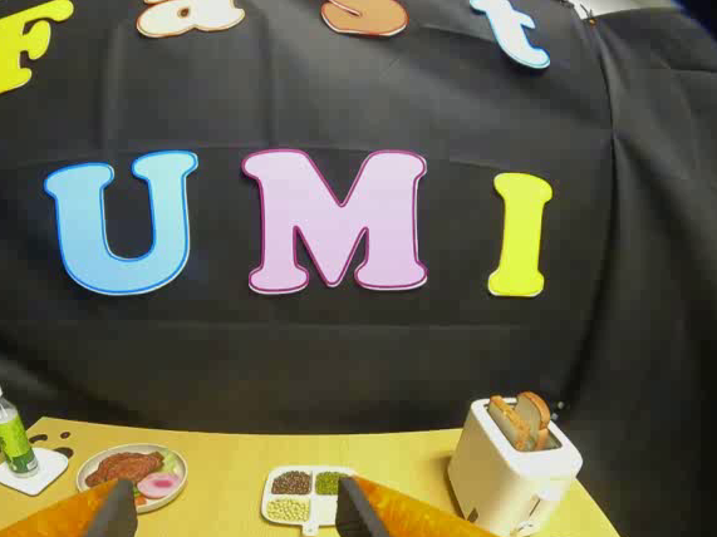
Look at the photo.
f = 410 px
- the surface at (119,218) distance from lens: 71.3 centimetres
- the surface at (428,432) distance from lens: 80.6 centimetres
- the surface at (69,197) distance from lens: 68.5 centimetres
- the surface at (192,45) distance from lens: 69.1 centimetres
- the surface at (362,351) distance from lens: 83.7 centimetres
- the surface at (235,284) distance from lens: 77.3 centimetres
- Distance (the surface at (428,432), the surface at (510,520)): 39.5 centimetres
